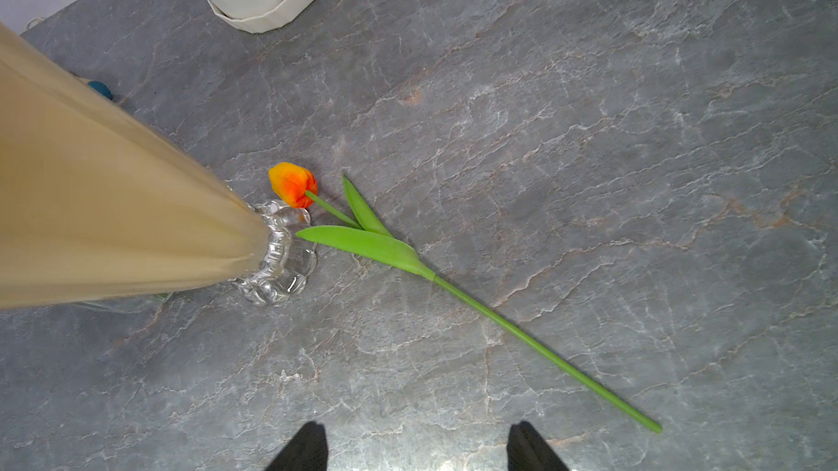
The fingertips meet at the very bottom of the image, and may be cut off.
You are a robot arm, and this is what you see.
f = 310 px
- Exercise: find the lateral displacement from the fingertips to the big green leaf seen at x=373, y=245. Round it.
- left 3 centimeters
- how much further does the gripper need to advance to be level with the big green leaf seen at x=373, y=245
Round it.
- 16 centimeters
- What is the distance that the fingertips are from the green tulip stem seen at x=440, y=282? Round it.
- 14 centimeters
